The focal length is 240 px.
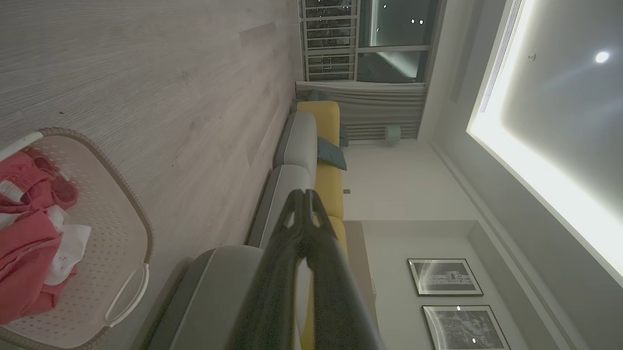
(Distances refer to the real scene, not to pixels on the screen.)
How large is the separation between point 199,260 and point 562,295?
2890 millimetres

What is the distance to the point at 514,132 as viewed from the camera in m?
2.99

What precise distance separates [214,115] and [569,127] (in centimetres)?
335.5

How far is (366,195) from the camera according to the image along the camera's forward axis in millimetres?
3206

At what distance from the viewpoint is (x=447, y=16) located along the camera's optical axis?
3404 mm

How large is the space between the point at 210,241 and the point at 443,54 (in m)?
4.24

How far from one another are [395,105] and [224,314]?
422.1 cm

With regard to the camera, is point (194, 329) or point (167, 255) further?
point (167, 255)

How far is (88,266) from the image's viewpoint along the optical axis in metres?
0.43

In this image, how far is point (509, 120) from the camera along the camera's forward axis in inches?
120.50

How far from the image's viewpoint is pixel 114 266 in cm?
43.9

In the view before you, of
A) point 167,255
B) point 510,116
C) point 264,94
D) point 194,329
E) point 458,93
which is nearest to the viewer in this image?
point 194,329

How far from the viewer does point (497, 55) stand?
2.96 metres

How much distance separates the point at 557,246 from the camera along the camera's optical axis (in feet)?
6.99

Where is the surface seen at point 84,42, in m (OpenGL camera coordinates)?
(-0.477, 0.269, -0.481)

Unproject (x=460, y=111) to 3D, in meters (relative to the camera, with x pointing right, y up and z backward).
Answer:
(2.388, 0.895, -3.718)

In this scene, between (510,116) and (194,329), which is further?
(510,116)

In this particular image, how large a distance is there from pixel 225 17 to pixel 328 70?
3233 mm

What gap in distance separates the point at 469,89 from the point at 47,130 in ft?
14.40

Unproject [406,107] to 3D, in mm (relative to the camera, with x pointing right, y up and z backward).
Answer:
(1702, 1072, -4174)

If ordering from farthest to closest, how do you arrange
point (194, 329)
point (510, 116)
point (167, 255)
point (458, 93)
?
point (458, 93), point (510, 116), point (167, 255), point (194, 329)

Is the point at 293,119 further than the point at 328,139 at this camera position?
No

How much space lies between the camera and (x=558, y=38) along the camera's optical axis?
237.8cm
